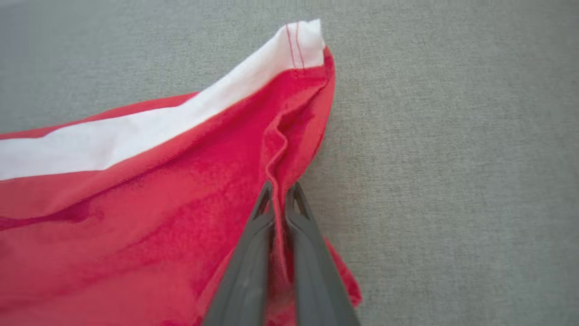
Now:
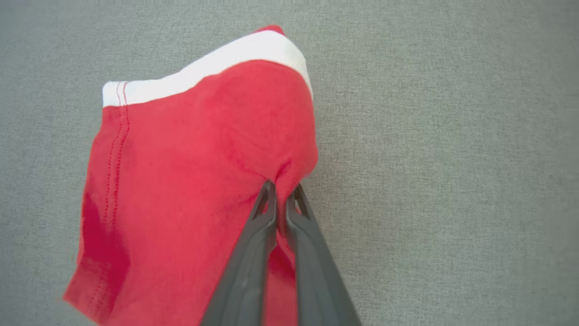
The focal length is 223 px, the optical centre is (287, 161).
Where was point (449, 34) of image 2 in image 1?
out of view
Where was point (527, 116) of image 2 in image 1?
[523, 24]
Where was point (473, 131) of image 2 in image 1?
[466, 42]
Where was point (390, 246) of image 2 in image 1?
[395, 185]
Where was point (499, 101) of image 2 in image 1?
[486, 12]
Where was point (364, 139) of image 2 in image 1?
[338, 66]
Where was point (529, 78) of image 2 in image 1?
out of view
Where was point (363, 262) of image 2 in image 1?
[361, 213]
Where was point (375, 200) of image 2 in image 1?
[363, 131]
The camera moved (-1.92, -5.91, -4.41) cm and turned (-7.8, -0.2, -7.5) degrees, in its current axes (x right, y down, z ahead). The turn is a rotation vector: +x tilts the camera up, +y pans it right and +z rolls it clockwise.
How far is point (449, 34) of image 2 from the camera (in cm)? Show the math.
Match in image 1: out of view, so can't triangulate
Estimated depth: about 20.3 cm
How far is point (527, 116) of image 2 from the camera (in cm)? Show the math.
Match in image 1: (523, 24)
Lens distortion: too large to triangulate
Estimated depth: about 18.3 cm
